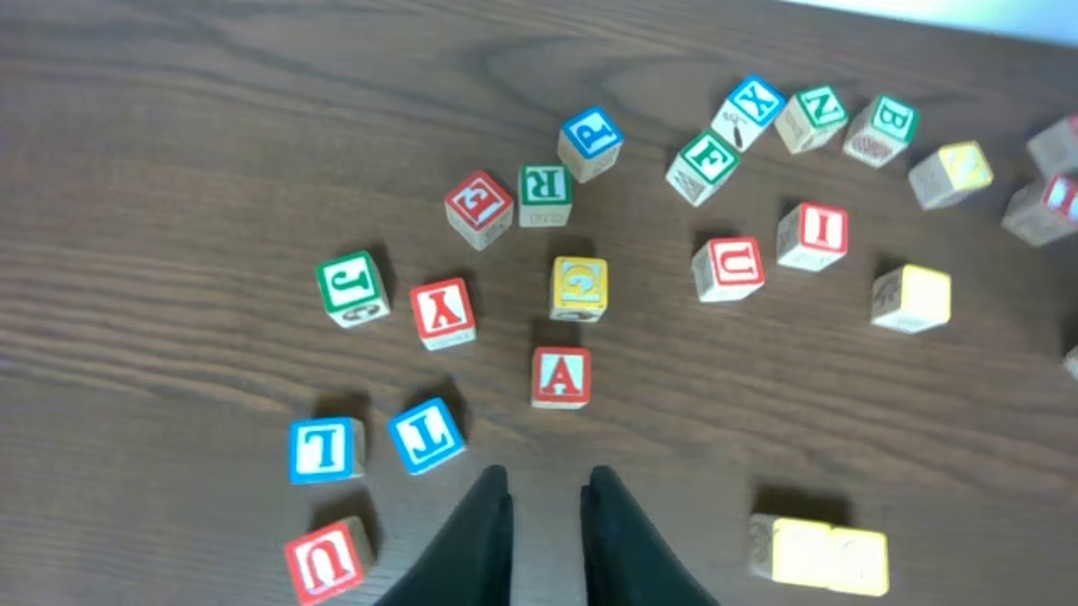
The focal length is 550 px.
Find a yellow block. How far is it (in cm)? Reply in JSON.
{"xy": [964, 160], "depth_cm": 35.6}
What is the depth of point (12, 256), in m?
0.320
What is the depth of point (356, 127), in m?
0.361
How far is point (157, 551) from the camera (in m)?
0.282
